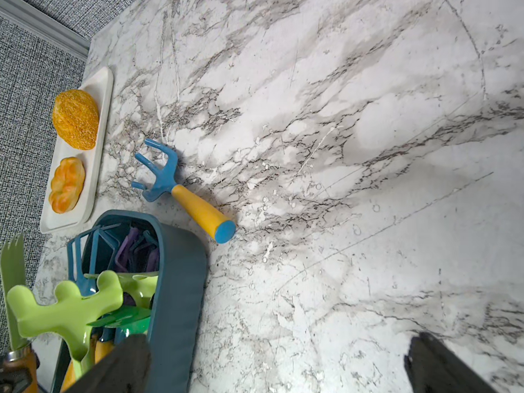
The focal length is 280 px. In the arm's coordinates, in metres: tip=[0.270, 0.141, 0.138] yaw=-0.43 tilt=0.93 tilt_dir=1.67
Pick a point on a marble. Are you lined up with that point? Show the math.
Marble: at (423, 120)
Spot straight below the gripper: (379, 320)
Error right in the image ≈ 0.047 m
Error up in the image ≈ 0.135 m
Image right, in the arm's axes = (cos(yaw), sin(yaw)) = (cos(-0.43), sin(-0.43)) = (0.909, -0.417)
Image up, in the arm's axes = (-sin(yaw), cos(yaw)) = (0.417, 0.909)
Move = error right * image right + error up * image up = 0.047 * (0.909, -0.417) + 0.135 * (0.417, 0.909) = (0.099, 0.103) m
Goal = tip + move = (0.270, 0.141) + (0.099, 0.103) = (0.369, 0.244) m
Distance to move = sqrt(0.099^2 + 0.103^2) = 0.143 m
Lined up (within 0.02 m)? 0.143 >= 0.02, so no
